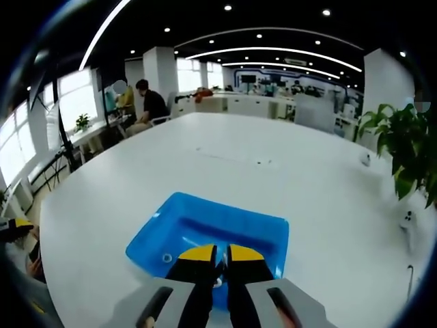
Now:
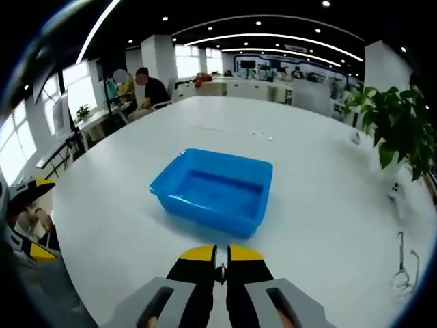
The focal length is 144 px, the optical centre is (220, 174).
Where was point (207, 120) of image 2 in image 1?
[205, 143]
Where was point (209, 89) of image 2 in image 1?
[210, 105]
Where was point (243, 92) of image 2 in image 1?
[244, 108]
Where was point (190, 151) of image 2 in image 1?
[180, 196]
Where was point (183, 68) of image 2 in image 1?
[184, 82]
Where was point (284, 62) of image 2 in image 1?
[284, 76]
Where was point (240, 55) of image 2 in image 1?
[240, 69]
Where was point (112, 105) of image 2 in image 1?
[110, 117]
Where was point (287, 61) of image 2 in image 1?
[286, 75]
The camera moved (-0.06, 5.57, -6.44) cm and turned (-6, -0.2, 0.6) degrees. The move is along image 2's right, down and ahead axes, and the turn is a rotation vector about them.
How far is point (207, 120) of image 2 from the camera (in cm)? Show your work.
Match in image 1: (205, 143)
Lens distortion: small
Corrected for the turn = (205, 143) rotated by (6, 0.2, -0.6) degrees = (205, 127)
Shift in y = 127 − 120 = 7 px, too small to triangulate
Depth by eye ≈ 54.5 cm
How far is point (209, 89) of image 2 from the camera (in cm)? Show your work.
Match in image 1: (210, 105)
Lens distortion: too large to triangulate
Depth by eye ≈ 285.0 cm
